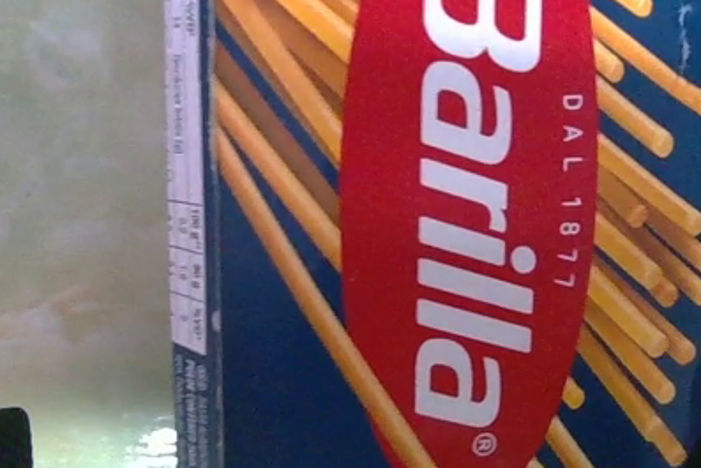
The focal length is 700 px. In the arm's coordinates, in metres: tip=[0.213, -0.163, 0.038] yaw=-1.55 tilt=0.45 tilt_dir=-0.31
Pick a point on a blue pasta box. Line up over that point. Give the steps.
Blue pasta box: pixel (369, 191)
Where the gripper would land: (352, 426)
Error right in the picture ≈ 0.001 m
Error up in the picture ≈ 0.032 m
Picture right, in the arm's axes = (cos(yaw), sin(yaw)) = (cos(-1.55), sin(-1.55)) = (0.021, -1.000)
Picture up, in the arm's axes = (-sin(yaw), cos(yaw)) = (1.000, 0.021)
Move = error right × picture right + error up × picture up = 0.001 × (0.021, -1.000) + 0.032 × (1.000, 0.021) = (0.032, 0.000) m
Goal = tip + move = (0.213, -0.163) + (0.032, 0.000) = (0.245, -0.163) m
Distance to move = √(0.032² + 0.000²) = 0.032 m
Lined up to begin with (within 0.02 m)? 0.032 ≥ 0.02, so no
